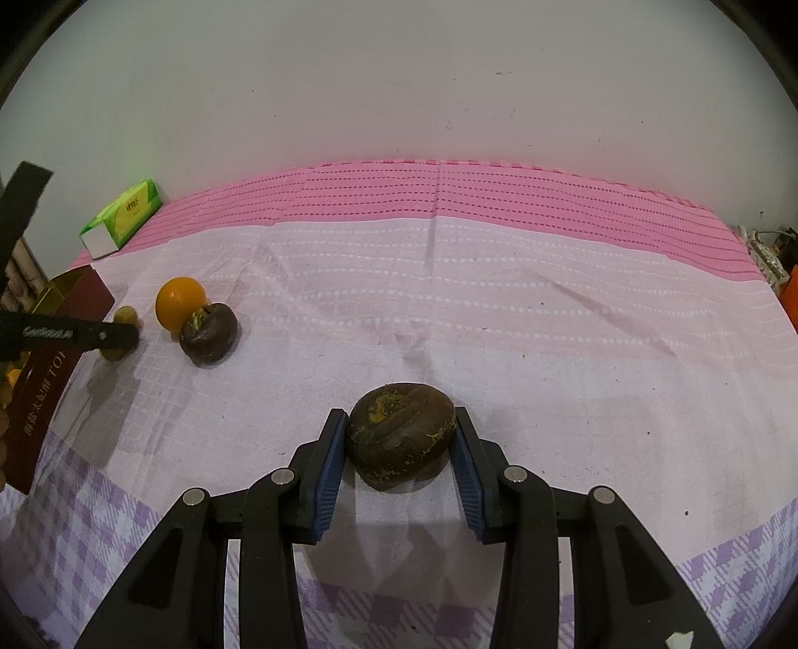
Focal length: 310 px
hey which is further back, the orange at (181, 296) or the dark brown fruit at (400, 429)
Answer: the orange
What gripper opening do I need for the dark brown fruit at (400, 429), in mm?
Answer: 41 mm
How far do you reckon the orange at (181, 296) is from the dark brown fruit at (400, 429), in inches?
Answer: 6.2 in
